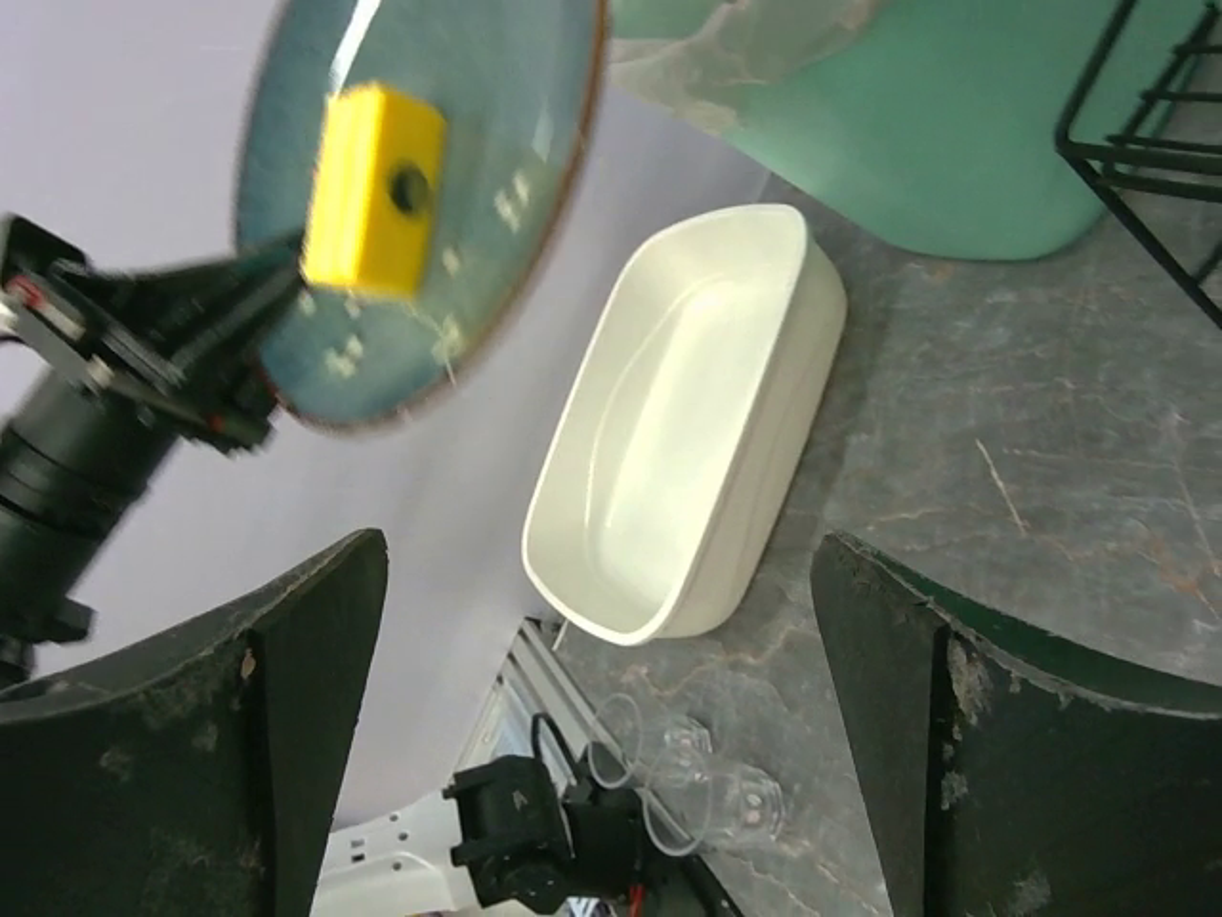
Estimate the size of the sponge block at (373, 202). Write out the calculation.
Actual size: about 6.8 cm
Endpoints: (359, 294), (391, 88)
Size in pixels = sqrt((391 - 359)^2 + (294 - 88)^2) = 208 px
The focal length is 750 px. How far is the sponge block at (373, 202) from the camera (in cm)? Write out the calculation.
Depth = focal length * actual size / size in pixels = 750 * 6.8 / 208 = 24.5 cm
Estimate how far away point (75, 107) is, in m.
0.553
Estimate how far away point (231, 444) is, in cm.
31.4
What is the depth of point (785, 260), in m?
0.610
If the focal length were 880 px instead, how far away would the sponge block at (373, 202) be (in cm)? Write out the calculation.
Depth = focal length * actual size / size in pixels = 880 * 6.8 / 208 = 28.8 cm
